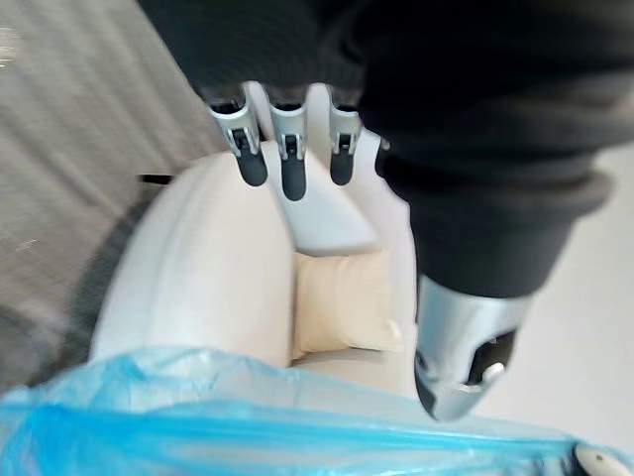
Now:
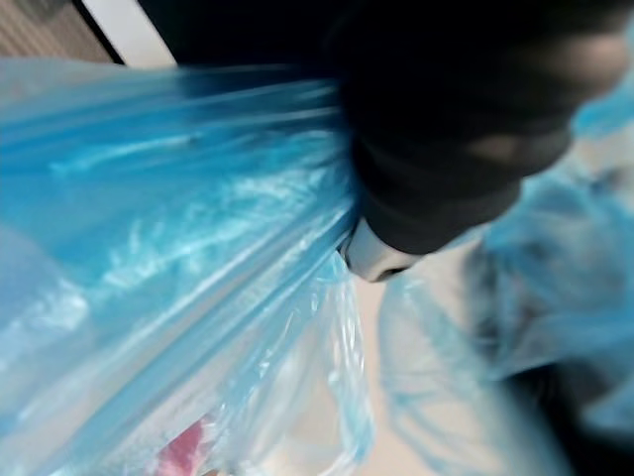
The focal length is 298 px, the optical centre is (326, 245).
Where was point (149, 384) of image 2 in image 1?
out of view
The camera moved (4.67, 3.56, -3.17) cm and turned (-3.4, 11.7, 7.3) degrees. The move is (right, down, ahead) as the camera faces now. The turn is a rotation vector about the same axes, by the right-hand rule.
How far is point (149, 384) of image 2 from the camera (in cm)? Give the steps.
Same point in image 1: out of view, so can't triangulate
Depth ≈ 11.0 cm
